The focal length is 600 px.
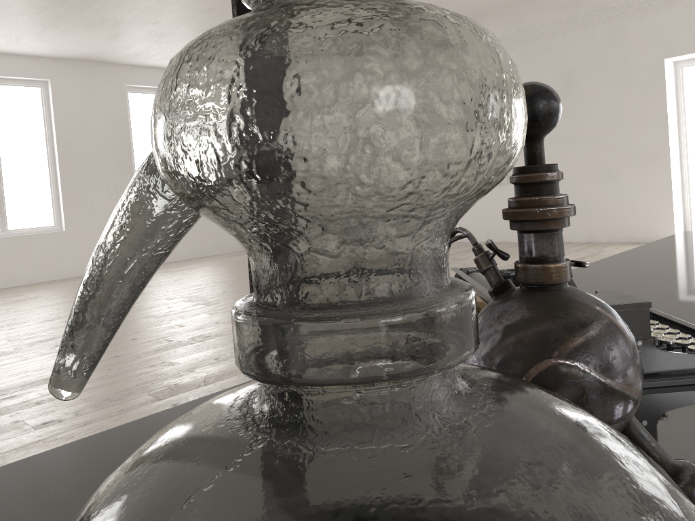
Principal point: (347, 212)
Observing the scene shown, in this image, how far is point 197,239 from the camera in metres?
12.3

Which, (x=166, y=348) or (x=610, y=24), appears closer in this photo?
(x=166, y=348)

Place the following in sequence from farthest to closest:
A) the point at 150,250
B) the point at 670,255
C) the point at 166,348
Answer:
1. the point at 166,348
2. the point at 670,255
3. the point at 150,250

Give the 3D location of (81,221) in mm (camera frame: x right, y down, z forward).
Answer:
(-4720, 159, 10657)

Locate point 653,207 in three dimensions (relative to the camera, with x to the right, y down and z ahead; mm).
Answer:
(4423, -67, 8680)

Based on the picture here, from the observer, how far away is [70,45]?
380 inches

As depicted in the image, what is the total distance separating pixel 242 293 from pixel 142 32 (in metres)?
4.71

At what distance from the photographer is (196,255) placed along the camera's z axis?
12252 mm

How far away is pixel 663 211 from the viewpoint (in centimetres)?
859

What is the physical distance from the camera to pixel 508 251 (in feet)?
29.9

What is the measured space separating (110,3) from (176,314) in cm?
435

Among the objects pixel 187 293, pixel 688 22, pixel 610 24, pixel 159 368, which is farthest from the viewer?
pixel 610 24

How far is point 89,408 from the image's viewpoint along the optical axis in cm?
346

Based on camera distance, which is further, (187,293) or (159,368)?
(187,293)

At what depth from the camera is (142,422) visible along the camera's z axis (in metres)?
0.69

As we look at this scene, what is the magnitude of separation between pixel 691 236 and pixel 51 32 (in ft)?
30.4

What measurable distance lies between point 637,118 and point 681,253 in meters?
7.96

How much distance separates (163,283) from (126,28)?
3.87m

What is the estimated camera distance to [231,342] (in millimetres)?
4751

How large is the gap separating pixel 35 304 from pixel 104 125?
4.35 m

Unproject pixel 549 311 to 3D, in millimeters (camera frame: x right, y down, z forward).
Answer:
(130, 64, 385)

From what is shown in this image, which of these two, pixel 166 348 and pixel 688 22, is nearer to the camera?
pixel 166 348

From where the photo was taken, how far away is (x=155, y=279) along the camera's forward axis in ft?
30.4
